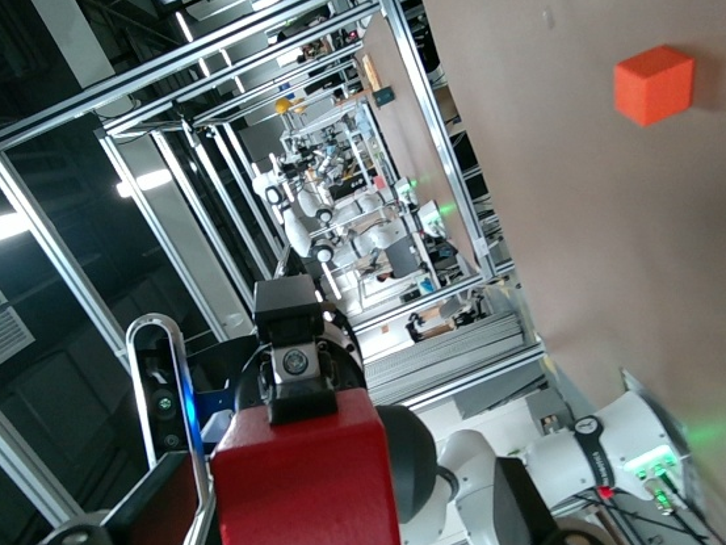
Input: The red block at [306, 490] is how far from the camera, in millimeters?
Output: About 152 mm.
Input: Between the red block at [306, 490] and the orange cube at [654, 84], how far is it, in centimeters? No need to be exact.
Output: About 48 cm.
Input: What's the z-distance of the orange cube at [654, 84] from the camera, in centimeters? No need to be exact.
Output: About 46 cm.
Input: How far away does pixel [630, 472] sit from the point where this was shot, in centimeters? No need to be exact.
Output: About 85 cm.
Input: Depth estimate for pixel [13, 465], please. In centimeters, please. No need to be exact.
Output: About 99 cm.
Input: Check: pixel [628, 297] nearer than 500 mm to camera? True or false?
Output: False.
